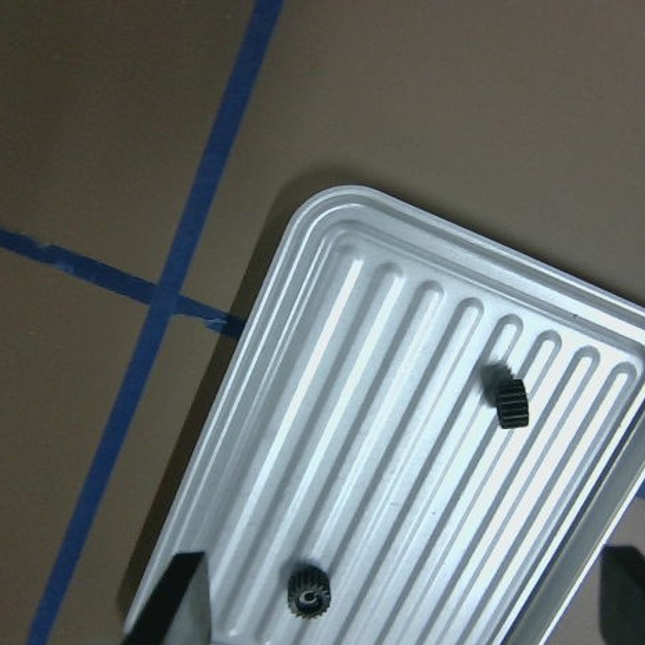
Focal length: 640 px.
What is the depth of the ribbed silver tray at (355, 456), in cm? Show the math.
Actual size ≈ 20.1 cm
Edge pixels: (219, 394), (593, 558)
Size in the image = sqrt((593 - 219)^2 + (558 - 394)^2) = 408 px
Distance = focal length * actual size / size in the image = 640 * 20.1 / 408 = 31.5 cm
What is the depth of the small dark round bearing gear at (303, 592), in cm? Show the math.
Actual size ≈ 2.0 cm
Edge pixels: (288, 592), (330, 592)
Size in the image = 330 - 288 = 42 px
Distance = focal length * actual size / size in the image = 640 * 2.0 / 42 = 30.5 cm
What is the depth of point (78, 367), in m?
0.287
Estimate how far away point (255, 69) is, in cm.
25.9
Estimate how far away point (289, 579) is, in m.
0.321
